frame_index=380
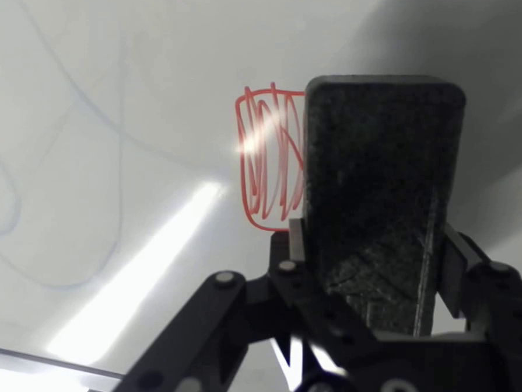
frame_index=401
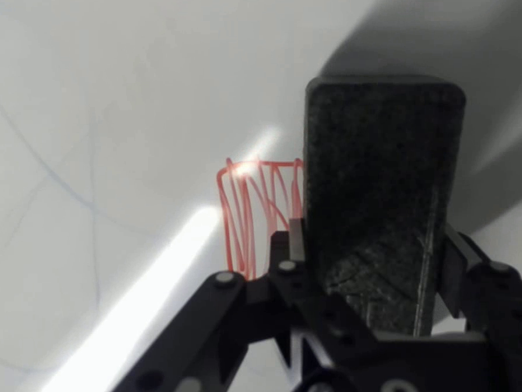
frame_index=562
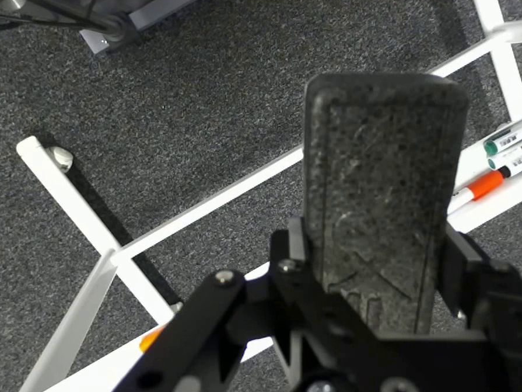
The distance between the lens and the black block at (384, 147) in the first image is 5.2 inches.
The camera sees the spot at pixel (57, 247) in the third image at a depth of 49.8 inches.
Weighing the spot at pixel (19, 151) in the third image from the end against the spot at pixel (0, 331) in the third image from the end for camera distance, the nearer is the spot at pixel (19, 151) in the third image from the end.
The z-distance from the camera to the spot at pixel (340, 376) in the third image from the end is 3.1 inches.
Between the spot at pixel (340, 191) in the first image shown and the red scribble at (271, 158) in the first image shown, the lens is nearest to the spot at pixel (340, 191) in the first image shown.
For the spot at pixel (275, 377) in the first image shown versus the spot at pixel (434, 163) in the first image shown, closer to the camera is the spot at pixel (434, 163) in the first image shown.
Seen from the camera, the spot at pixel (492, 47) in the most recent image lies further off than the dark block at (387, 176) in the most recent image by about 37.2 inches.
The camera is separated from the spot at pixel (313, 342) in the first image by 3.6 inches.
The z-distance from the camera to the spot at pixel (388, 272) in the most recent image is 5.8 inches.
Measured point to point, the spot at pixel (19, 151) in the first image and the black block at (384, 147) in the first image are 7.9 inches apart.
